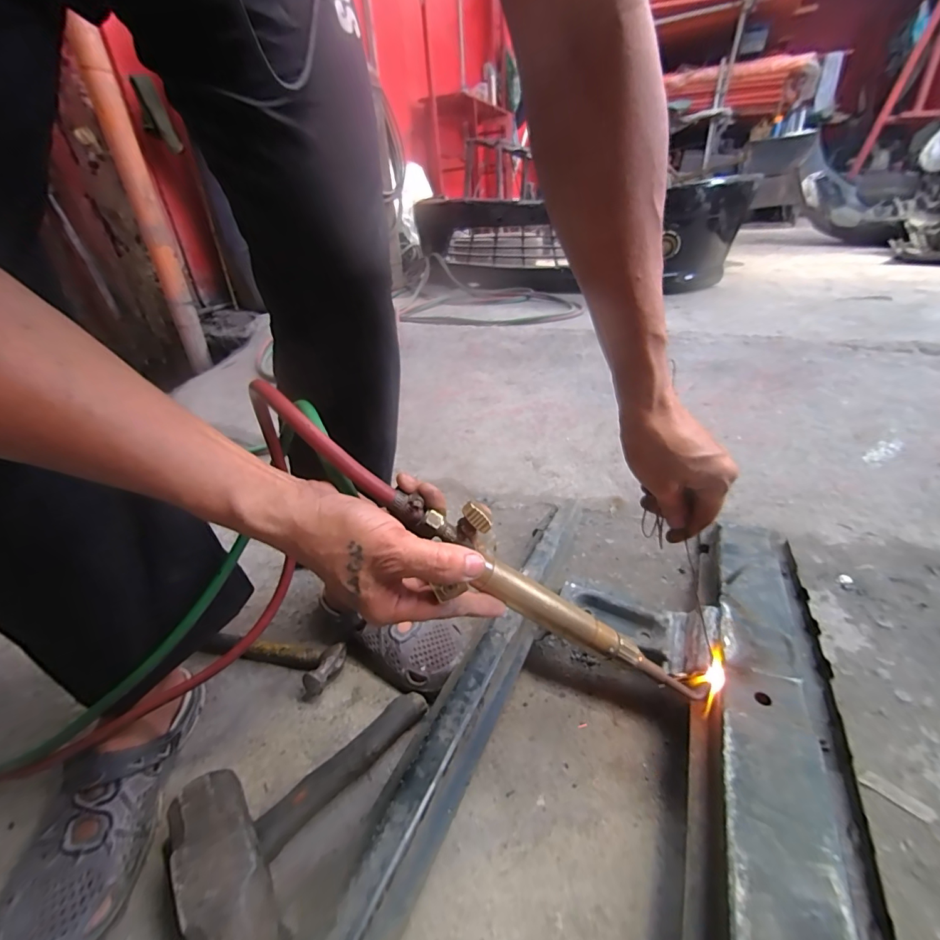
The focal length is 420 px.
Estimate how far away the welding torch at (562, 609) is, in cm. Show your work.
Edge pixels: (395, 493), (703, 698)
Actual span ≈ 27.4 cm
Span in the image = √((703 - 395)² + (698 - 493)²) = 370 px
Depth = focal length · actual span / span in the image = 420 · 27.4 / 370 = 31.1 cm
